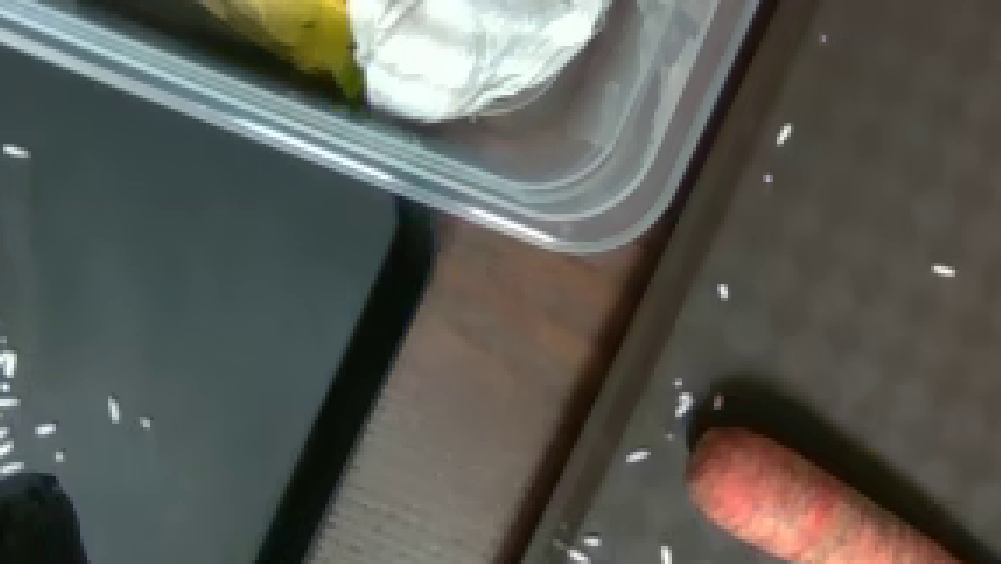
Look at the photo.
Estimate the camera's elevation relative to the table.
0.307 meters
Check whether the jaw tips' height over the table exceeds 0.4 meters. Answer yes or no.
no
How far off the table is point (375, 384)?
0.000 meters
